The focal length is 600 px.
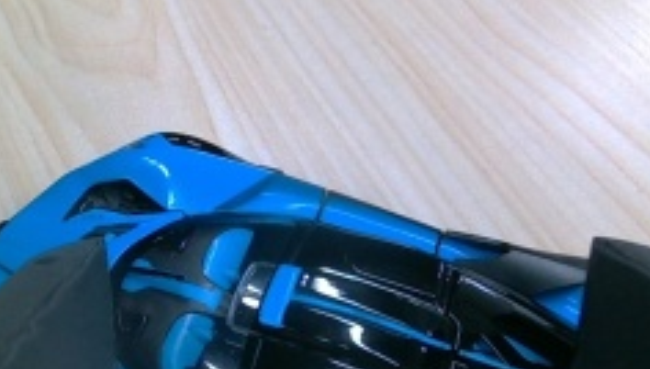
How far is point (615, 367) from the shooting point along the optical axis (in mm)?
82

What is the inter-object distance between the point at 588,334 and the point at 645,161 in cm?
10.3

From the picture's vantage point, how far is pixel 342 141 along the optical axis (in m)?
0.167

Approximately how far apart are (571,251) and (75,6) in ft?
0.536

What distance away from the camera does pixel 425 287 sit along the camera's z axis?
104 millimetres

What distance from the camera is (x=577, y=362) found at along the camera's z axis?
90 millimetres

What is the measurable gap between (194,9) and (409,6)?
0.070 meters

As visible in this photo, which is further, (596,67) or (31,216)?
(596,67)

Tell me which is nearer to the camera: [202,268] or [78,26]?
[202,268]

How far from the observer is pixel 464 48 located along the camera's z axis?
0.642 ft

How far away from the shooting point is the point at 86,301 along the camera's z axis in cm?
7.7

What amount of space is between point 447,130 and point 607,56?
0.218 ft

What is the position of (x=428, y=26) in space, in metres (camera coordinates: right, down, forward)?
(0.033, -0.051, 0.201)

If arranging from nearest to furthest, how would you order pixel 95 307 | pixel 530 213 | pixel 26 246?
pixel 95 307 < pixel 26 246 < pixel 530 213

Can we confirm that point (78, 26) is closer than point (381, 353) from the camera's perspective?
No

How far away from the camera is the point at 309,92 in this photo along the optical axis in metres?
0.177

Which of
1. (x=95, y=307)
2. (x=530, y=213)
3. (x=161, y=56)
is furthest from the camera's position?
(x=161, y=56)

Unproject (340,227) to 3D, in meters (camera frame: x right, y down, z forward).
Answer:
(0.003, 0.009, 0.117)

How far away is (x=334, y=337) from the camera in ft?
0.314

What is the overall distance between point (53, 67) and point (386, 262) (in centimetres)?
12.2

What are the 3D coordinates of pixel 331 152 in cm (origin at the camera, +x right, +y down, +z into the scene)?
(0.2, -0.8, 16.4)

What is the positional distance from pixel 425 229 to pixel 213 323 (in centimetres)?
4.6

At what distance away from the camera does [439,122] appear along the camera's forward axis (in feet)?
0.572
